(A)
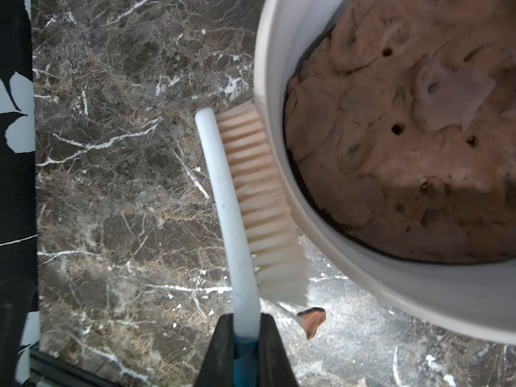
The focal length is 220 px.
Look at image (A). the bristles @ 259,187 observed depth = 91 mm
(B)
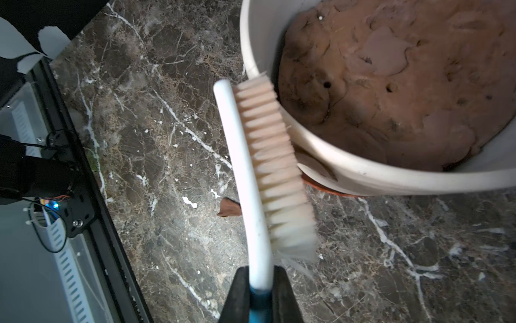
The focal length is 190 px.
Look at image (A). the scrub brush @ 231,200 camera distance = 84 mm
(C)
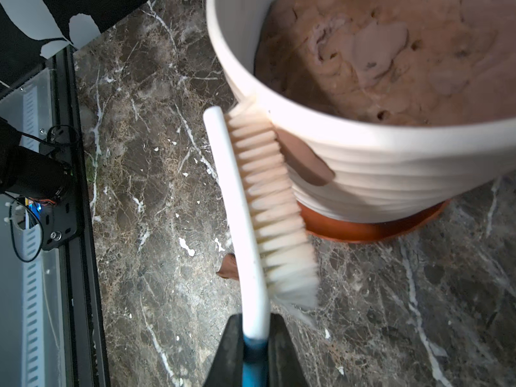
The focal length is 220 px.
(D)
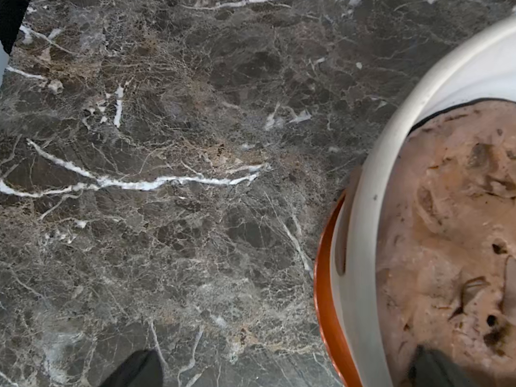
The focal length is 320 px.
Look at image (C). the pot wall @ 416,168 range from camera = 82 mm
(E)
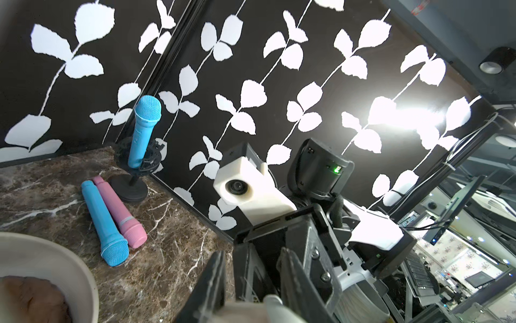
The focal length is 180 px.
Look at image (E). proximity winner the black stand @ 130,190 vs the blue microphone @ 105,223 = The blue microphone
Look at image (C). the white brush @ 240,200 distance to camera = 86 mm
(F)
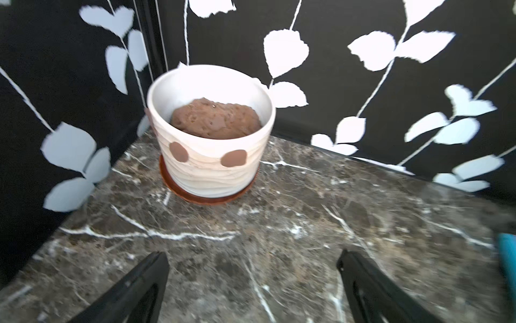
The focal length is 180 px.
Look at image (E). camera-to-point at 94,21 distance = 413 mm
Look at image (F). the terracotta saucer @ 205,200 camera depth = 340 mm
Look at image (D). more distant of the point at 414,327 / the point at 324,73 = The point at 324,73
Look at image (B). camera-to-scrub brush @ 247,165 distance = 85 mm
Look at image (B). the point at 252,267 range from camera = 75 mm
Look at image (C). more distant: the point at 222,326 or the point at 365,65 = The point at 222,326
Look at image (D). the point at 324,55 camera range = 303 mm
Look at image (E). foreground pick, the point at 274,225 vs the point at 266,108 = The point at 274,225
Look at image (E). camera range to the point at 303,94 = 662 mm
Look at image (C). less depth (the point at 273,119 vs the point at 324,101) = The point at 273,119
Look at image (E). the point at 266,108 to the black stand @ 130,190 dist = 525 mm
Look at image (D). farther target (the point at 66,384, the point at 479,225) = The point at 66,384
